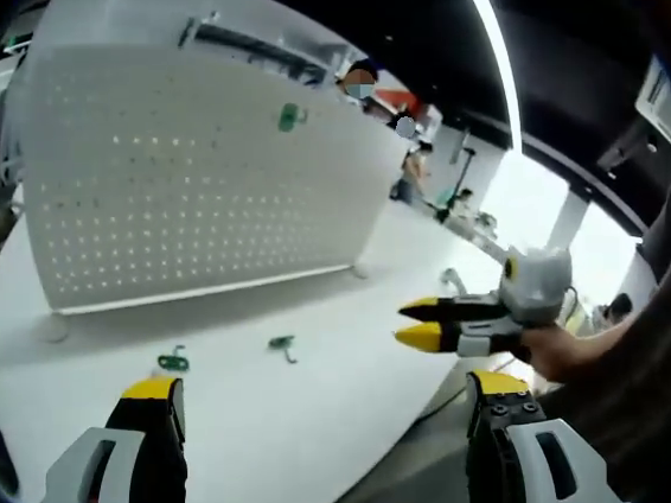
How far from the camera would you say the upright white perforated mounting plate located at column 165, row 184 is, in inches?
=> 10.3 in
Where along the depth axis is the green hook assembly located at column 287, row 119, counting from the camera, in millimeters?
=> 332 mm
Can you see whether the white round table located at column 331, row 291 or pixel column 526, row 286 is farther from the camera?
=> the white round table located at column 331, row 291
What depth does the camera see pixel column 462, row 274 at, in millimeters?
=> 1033 mm
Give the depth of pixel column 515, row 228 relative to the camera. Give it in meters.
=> 4.314 m
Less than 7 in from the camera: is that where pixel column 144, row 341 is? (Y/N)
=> N
